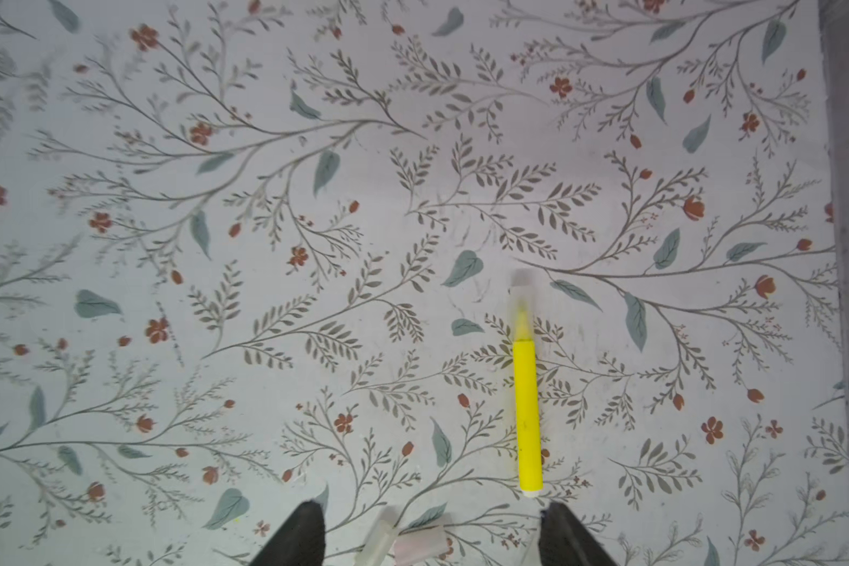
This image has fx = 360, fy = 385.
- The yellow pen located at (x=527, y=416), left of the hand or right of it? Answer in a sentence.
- Aligning the TCP with the yellow pen located at (x=527, y=416) requires a shift to the right.
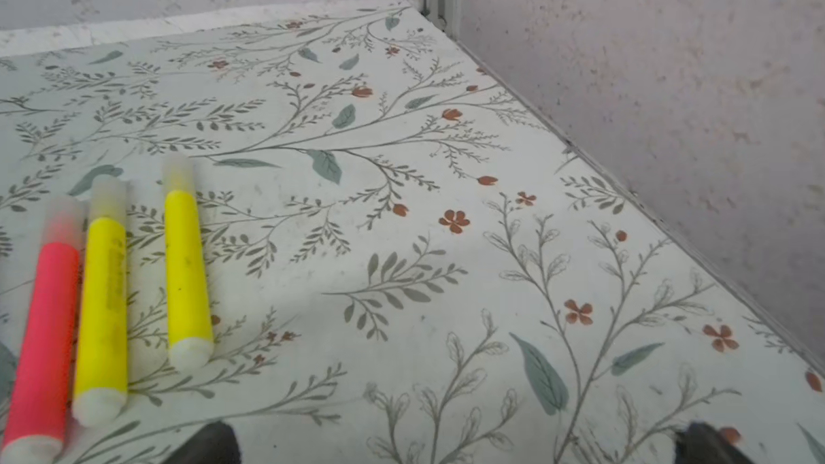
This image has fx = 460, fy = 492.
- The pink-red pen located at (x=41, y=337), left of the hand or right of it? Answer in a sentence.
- Aligning the TCP with the pink-red pen located at (x=41, y=337) requires a shift to the left.
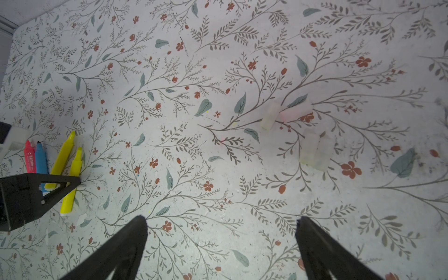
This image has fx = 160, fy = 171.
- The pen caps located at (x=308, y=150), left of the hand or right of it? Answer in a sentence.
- Aligning the TCP with the pen caps located at (x=308, y=150) requires a shift to the right.
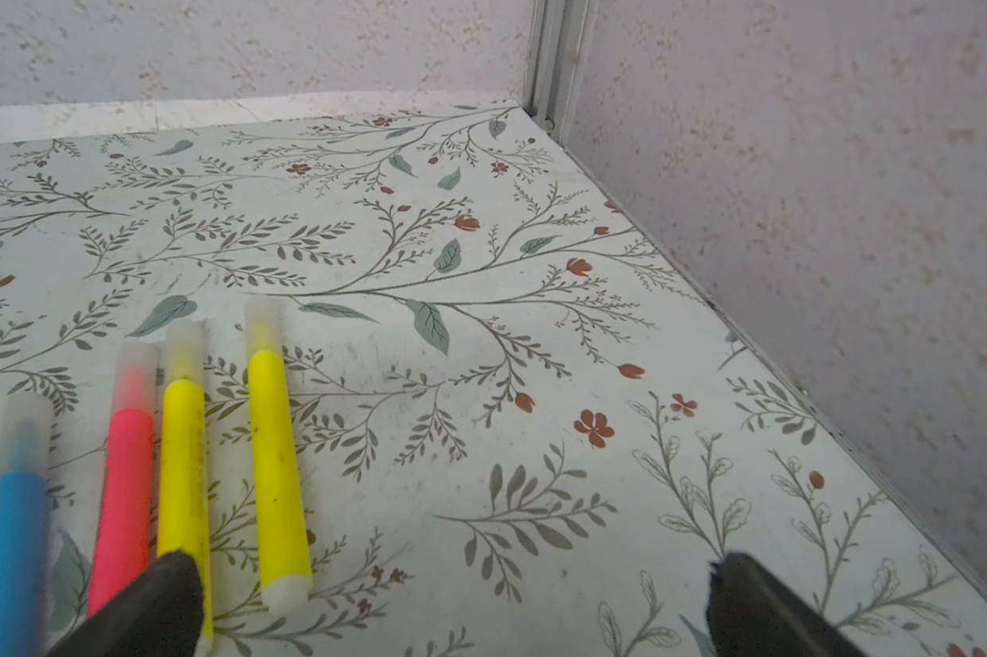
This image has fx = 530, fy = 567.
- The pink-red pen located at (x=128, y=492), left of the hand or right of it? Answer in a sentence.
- Aligning the TCP with the pink-red pen located at (x=128, y=492) requires a shift to the left.
